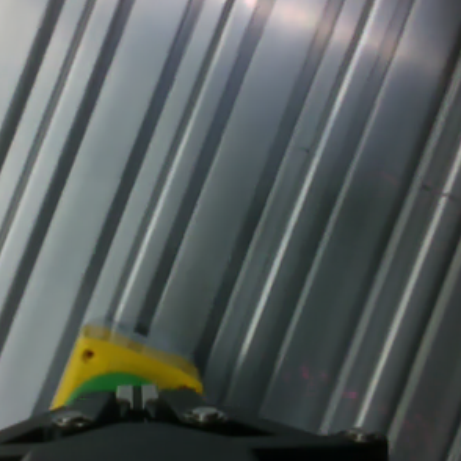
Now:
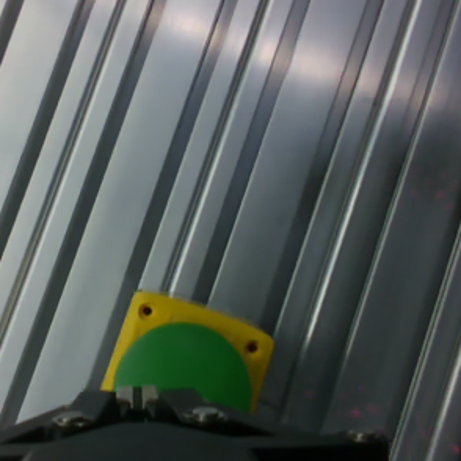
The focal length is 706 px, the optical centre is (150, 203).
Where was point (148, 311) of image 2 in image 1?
[90, 354]
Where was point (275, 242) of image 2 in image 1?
[212, 278]
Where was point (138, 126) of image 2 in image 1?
[93, 163]
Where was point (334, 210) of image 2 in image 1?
[268, 252]
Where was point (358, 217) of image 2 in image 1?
[289, 258]
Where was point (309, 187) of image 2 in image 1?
[247, 229]
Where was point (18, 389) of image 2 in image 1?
out of view
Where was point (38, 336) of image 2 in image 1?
out of view
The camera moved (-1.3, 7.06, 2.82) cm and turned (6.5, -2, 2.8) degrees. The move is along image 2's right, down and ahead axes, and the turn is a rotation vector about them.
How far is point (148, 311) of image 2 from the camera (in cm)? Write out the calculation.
Same point in image 1: (90, 354)
Lens distortion: small
With the camera's turn undone = (90, 354) rotated by (-6.5, 2, -2.8) degrees = (123, 442)
Shift in y = 442 - 311 = 131 px
Pixels from centre = 442 - 203 = 239 px
Depth = (focal length * move down - pixels from centre * move ahead) / shift = (706 * 7.06 - 239 * 2.82) / 131 = (4984.36 - 673.98) / 131 = 4310.38 / 131 = 32.9 cm
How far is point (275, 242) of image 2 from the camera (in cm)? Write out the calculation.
Same point in image 1: (212, 278)
Lens distortion: small
With the camera's turn undone = (212, 278) rotated by (-6.5, 2, -2.8) degrees = (244, 357)
Shift in y = 357 - 242 = 115 px
Pixels from centre = 357 - 203 = 154 px
Depth = (focal length * move down - pixels from centre * move ahead) / shift = (706 * 7.06 - 154 * 2.82) / 115 = (4984.36 - 434.28) / 115 = 4550.08 / 115 = 39.6 cm
